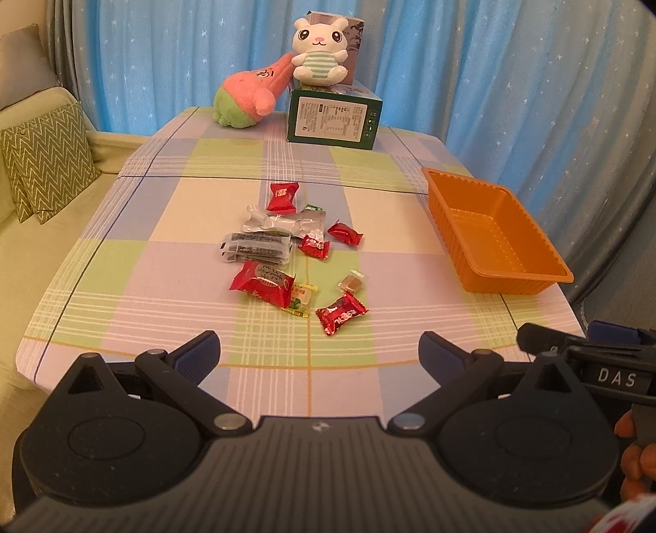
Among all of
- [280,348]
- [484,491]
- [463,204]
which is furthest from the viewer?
[463,204]

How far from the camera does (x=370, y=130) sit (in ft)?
2.188

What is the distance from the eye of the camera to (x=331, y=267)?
1.315 feet

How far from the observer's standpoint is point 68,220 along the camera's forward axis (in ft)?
2.705

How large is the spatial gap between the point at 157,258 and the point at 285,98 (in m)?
0.618

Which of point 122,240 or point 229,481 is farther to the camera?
point 122,240

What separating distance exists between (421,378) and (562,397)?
0.871ft

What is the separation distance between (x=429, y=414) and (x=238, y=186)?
0.501 m

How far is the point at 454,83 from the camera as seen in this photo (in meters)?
0.762

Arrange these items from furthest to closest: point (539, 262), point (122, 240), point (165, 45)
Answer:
point (165, 45)
point (539, 262)
point (122, 240)

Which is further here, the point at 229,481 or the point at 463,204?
the point at 463,204

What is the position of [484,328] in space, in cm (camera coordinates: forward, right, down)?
(36.0, 21.9, 9.1)

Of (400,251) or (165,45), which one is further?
(165,45)

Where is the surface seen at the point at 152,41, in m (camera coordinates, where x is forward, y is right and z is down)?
(0.839, -0.656, -0.858)

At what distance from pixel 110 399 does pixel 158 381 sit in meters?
0.017

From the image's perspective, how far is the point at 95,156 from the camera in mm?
1038

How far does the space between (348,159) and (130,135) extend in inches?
38.34

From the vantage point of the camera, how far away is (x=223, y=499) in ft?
0.123

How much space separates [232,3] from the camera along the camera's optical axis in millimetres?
705

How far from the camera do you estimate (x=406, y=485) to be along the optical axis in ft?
0.136

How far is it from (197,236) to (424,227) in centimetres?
36.4

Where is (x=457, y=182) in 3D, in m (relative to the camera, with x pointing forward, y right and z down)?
(0.537, 0.266, -0.149)

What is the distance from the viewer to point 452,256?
444 mm
